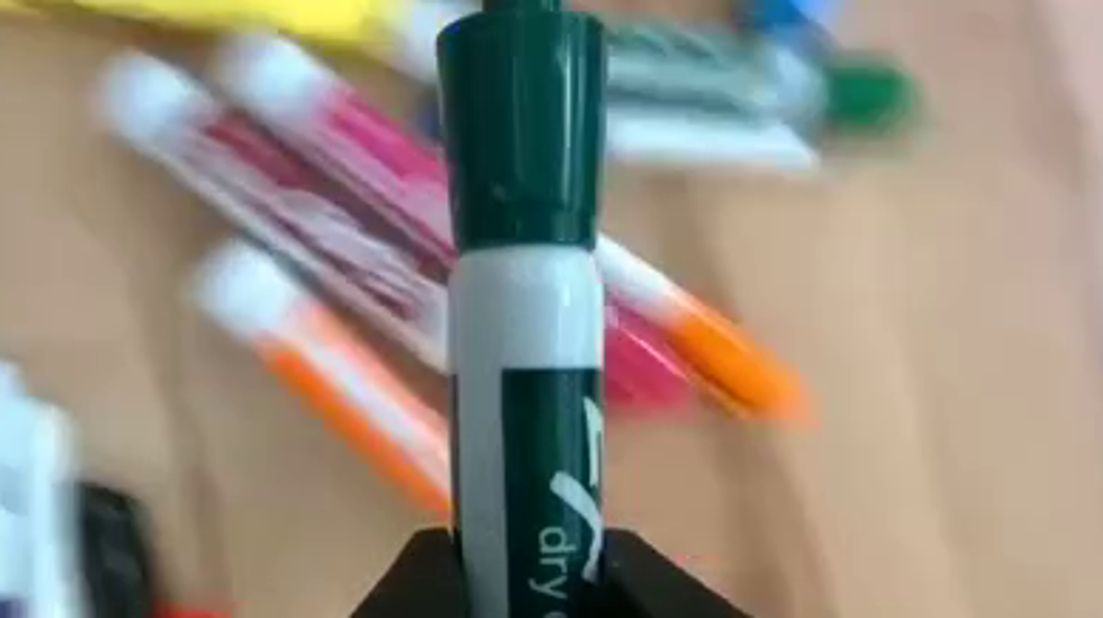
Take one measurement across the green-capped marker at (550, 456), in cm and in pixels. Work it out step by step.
Real size ≈ 1.5 cm
Edges: (453, 456), (603, 456)
Size in the image = 603 - 453 = 150 px
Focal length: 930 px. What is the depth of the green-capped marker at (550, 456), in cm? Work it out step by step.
Depth = focal length · real size / size in the image = 930 · 1.5 / 150 = 9.3 cm
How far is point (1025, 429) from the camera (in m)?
0.23
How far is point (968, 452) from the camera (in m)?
0.23
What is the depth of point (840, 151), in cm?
22.2
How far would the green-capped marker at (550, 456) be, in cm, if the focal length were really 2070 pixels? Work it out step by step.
Depth = focal length · real size / size in the image = 2070 · 1.5 / 150 = 20.7 cm
